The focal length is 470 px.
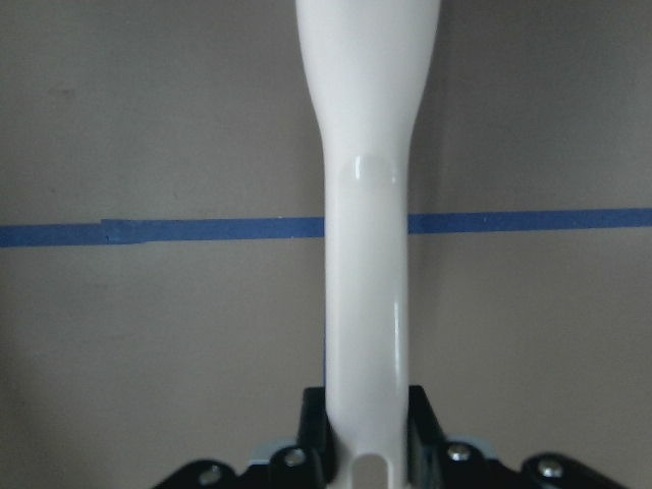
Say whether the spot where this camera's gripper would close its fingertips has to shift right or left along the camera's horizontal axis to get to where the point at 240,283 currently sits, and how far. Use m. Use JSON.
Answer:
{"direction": "left", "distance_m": 0.053}

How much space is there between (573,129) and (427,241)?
3.24 inches

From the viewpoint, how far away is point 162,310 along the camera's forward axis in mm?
217

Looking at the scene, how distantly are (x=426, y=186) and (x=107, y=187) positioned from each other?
136mm

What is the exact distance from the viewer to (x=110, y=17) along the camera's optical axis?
0.171 metres

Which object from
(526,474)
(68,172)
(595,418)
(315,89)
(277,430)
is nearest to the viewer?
(526,474)

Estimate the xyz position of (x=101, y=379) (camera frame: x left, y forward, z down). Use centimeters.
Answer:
(11.1, 22.6, 6.7)

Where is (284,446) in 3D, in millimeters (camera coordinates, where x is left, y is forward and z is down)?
(12, 115, 50)

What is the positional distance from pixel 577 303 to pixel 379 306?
0.167 m

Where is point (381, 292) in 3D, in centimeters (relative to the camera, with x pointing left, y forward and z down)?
(-1.3, 12.8, 1.4)

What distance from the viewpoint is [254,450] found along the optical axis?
0.804 ft

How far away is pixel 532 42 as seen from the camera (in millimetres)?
196

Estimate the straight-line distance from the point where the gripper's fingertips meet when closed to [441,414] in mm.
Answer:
120

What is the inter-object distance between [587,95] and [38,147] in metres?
0.231

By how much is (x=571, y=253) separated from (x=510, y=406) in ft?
0.313

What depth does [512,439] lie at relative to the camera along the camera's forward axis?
10.90 inches

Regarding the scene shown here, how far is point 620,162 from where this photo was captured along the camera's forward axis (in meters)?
0.222

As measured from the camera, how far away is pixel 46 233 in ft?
0.647

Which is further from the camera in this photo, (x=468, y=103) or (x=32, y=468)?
(x=32, y=468)

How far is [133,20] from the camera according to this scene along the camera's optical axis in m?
0.173

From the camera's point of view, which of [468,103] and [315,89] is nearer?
[315,89]

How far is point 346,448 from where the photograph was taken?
128 millimetres

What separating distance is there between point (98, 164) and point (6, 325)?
88 mm

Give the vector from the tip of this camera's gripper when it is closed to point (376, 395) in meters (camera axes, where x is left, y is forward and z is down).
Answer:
(-0.001, -0.032, -0.018)

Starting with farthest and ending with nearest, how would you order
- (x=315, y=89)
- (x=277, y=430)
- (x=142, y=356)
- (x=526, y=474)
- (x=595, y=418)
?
(x=595, y=418) → (x=277, y=430) → (x=142, y=356) → (x=315, y=89) → (x=526, y=474)

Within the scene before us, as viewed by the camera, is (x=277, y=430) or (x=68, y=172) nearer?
(x=68, y=172)

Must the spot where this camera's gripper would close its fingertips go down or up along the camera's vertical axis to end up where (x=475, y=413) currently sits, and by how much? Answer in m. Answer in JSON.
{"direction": "down", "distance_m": 0.037}
